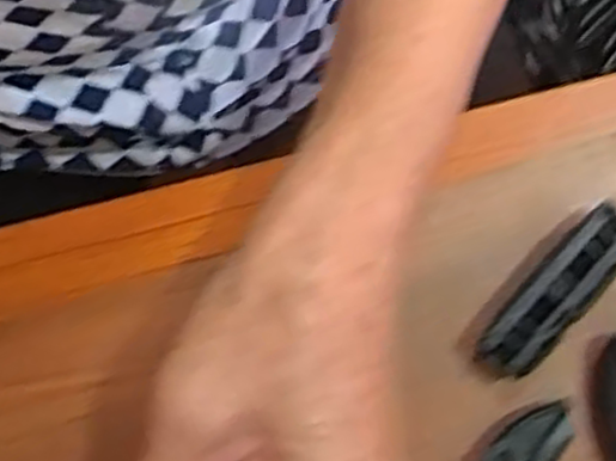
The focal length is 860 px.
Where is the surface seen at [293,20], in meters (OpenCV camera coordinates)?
(-0.006, -0.100, 0.399)

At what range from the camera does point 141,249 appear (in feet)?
1.094

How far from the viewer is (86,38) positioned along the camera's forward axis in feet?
1.078

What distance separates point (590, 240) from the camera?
0.995 feet

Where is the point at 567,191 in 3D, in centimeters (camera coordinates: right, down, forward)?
(10.7, -1.6, 34.0)

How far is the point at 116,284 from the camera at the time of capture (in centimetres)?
33.3

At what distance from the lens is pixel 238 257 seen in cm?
22.8

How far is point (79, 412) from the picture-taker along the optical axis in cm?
32.9

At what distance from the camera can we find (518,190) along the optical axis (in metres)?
0.342

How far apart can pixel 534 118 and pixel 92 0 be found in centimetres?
17.5

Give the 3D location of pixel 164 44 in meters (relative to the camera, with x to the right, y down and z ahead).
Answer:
(-0.058, -0.079, 0.360)

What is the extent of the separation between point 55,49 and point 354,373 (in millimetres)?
184

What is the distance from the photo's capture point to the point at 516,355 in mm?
305

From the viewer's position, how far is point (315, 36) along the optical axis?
1.392ft
